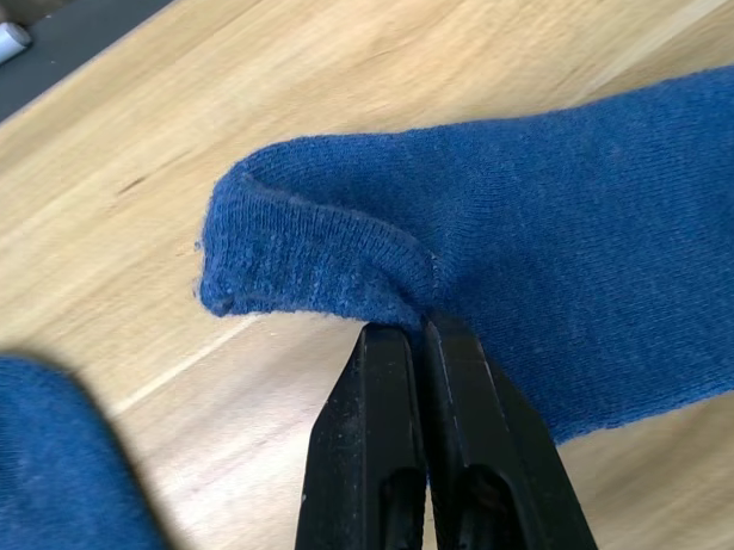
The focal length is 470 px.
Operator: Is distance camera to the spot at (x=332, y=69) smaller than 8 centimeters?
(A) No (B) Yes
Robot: A
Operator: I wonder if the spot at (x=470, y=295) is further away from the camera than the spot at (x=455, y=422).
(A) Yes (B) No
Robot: A
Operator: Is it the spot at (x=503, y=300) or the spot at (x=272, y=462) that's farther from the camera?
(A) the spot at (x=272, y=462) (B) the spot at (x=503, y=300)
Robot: A
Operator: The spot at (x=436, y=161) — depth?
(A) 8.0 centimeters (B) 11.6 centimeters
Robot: B
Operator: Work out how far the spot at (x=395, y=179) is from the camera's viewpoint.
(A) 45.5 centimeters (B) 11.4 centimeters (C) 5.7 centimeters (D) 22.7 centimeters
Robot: B
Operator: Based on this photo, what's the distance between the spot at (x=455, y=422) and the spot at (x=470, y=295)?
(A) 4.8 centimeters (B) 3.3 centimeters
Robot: A
